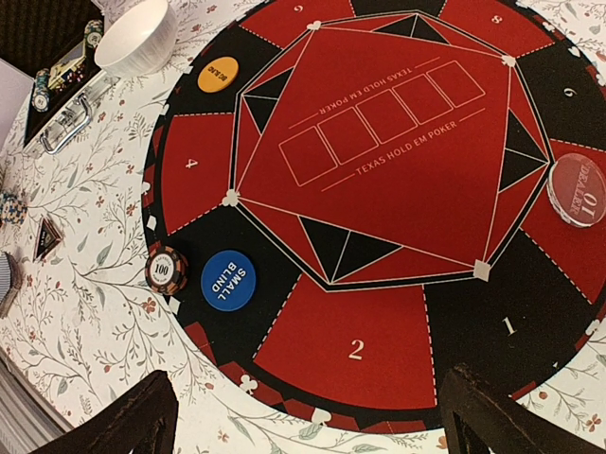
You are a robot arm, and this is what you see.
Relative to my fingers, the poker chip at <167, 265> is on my left.
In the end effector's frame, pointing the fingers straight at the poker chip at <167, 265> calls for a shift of 11.4 centimetres to the left and 4.9 centimetres down.
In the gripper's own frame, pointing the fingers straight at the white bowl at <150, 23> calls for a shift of 20.2 centimetres to the left and 18.5 centimetres up.
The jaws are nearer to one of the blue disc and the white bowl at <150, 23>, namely the blue disc.
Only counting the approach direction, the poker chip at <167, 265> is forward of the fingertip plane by 15.0 centimetres.
